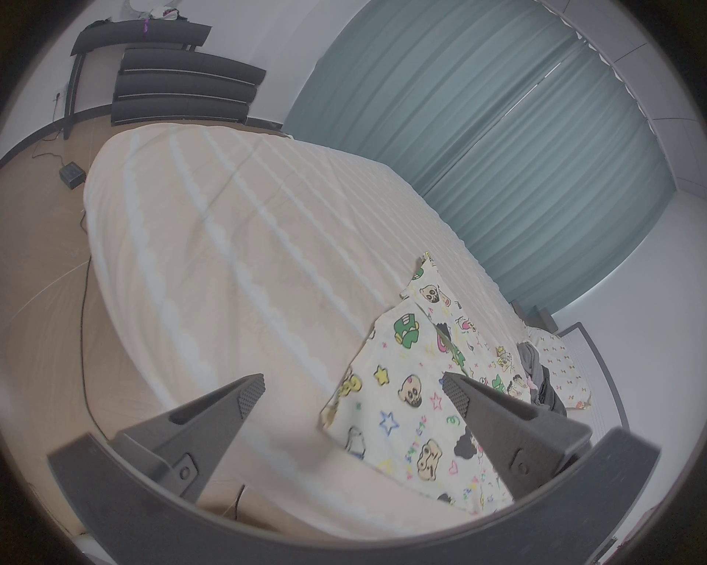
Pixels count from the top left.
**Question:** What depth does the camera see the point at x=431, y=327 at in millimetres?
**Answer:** About 275 millimeters

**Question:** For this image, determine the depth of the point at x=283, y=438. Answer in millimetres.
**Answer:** About 114 millimeters

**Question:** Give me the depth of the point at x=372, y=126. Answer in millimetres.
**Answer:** About 1342 millimeters

